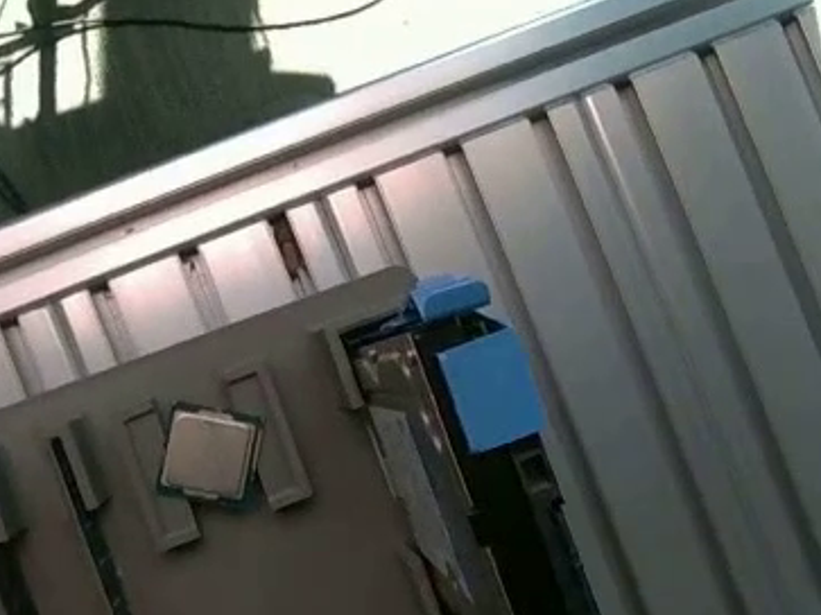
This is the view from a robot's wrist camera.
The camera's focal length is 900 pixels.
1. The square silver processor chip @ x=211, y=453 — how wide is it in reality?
3.5 centimeters
